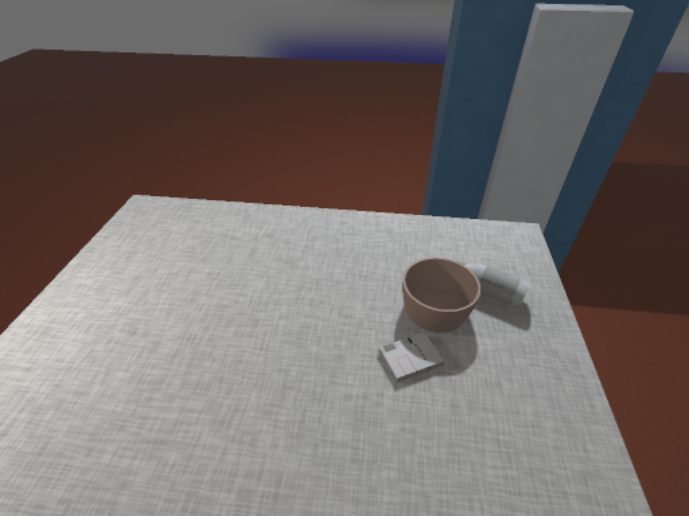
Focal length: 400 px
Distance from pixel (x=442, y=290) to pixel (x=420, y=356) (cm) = 16.1
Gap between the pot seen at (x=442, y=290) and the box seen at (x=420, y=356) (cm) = 1.1
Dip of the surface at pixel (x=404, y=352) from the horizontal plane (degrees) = 0
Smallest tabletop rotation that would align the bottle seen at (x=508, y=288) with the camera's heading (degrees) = 57
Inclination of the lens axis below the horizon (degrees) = 42
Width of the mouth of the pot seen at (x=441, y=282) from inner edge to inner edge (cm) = 11.7
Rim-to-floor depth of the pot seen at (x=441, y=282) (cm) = 6.2
